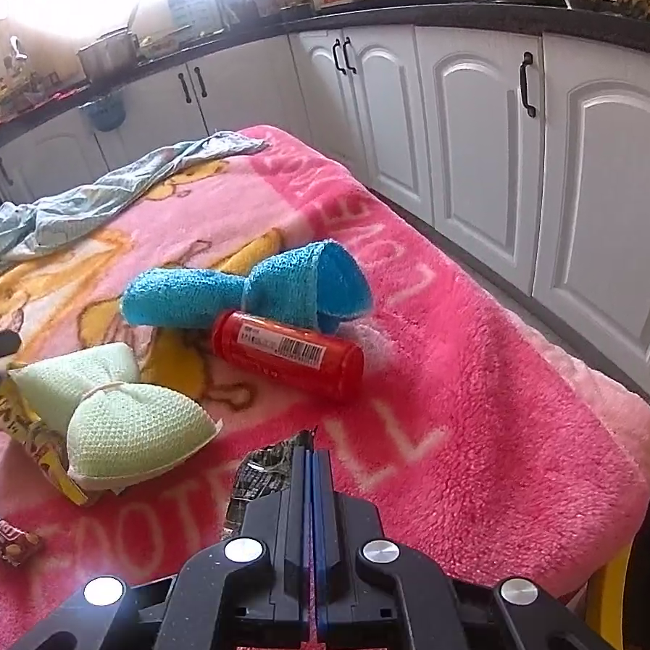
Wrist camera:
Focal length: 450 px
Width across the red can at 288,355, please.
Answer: About 1.2in, judging by the image.
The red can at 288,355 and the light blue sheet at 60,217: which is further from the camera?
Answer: Looks like the light blue sheet.
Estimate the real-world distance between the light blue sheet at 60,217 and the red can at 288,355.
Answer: Estimated: 19.4in.
